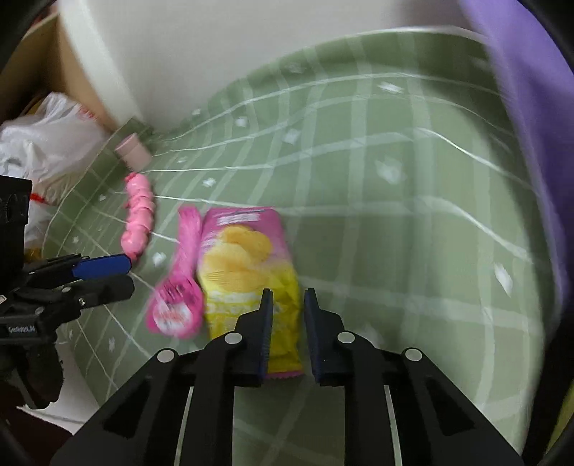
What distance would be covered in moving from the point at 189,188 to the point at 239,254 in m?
0.153

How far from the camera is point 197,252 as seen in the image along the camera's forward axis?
14.7 centimetres

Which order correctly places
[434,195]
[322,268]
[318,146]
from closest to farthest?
[434,195] → [322,268] → [318,146]

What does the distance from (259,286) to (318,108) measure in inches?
6.25

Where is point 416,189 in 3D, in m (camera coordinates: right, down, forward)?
(0.074, -0.029, 0.109)

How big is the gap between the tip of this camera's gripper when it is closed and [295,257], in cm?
3.1

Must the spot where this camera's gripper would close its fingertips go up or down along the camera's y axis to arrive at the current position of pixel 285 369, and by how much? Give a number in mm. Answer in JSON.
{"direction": "down", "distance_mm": 32}

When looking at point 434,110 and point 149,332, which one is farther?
point 149,332

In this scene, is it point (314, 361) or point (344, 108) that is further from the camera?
point (344, 108)

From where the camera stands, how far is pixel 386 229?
118mm

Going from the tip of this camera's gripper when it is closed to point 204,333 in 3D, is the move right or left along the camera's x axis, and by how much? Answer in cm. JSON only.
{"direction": "left", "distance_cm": 5.7}

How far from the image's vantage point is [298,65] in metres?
0.178

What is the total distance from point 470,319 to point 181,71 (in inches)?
16.76

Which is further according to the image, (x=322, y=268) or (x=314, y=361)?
(x=322, y=268)

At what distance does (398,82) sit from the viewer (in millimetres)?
139

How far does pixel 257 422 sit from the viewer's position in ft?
0.313

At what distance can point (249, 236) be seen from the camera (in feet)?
0.470

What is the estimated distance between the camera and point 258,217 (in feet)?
0.512

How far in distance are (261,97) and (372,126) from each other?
0.154 metres

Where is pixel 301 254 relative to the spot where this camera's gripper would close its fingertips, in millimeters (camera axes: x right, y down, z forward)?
(8, -27, 17)

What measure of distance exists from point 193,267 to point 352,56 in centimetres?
22.8

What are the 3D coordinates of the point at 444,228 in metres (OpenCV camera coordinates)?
(0.083, -0.006, 0.096)

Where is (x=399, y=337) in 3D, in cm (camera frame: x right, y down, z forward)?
(5.8, 5.0, 9.6)

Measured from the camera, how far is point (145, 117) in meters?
0.351

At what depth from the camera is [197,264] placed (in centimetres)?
14.2

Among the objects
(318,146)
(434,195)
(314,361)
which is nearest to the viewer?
(314,361)

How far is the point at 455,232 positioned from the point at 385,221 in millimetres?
42
